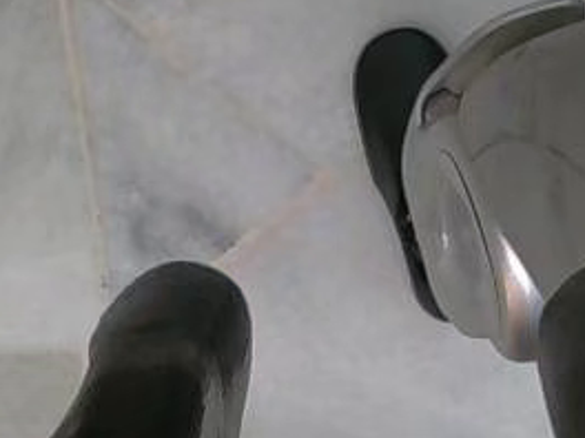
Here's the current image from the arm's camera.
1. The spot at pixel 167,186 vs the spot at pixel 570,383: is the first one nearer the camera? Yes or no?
no
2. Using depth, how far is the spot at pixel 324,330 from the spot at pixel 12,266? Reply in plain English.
A string stretched from the spot at pixel 324,330 to the spot at pixel 12,266 would measure 0.221 m.
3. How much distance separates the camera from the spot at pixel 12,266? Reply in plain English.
The spot at pixel 12,266 is at a depth of 0.625 m.
